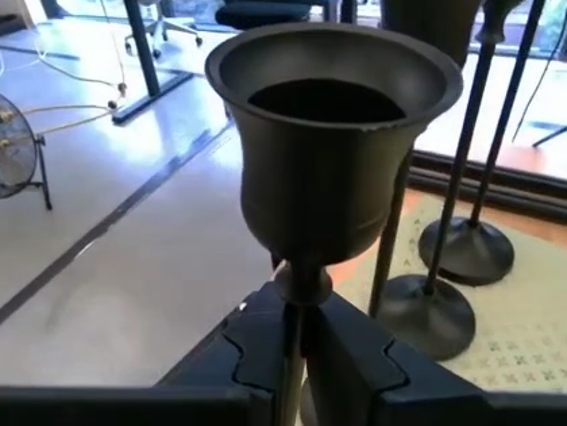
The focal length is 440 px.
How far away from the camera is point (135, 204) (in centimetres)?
203.5

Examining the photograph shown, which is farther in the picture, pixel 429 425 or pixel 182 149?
pixel 182 149

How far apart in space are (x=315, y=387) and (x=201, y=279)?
162.7 cm

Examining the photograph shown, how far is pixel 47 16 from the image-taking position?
14.481 ft

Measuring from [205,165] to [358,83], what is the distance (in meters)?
2.231

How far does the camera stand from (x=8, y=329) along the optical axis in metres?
1.507

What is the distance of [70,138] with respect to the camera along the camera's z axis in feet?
8.402

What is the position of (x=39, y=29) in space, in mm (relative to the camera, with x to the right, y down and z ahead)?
(-2454, -1850, 4239)

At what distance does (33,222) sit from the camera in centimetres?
196.1

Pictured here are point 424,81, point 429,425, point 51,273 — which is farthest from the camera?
point 51,273

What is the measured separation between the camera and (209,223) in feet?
6.278

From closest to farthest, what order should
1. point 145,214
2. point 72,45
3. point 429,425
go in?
point 429,425, point 145,214, point 72,45

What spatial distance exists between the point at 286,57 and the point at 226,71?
0.050ft

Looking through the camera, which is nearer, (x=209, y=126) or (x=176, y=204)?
(x=176, y=204)

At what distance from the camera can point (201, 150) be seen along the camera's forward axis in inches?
93.96

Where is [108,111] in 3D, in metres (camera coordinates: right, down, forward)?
(-1.152, -0.666, 2.804)

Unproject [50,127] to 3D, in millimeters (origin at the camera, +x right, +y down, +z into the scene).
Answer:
(-1482, -542, 2678)

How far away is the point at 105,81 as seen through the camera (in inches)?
123.92

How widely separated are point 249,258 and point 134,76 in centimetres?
209.1

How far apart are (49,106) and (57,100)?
77 mm

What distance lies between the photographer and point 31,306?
1581mm

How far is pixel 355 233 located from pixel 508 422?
0.148 ft

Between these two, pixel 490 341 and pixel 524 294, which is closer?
pixel 490 341
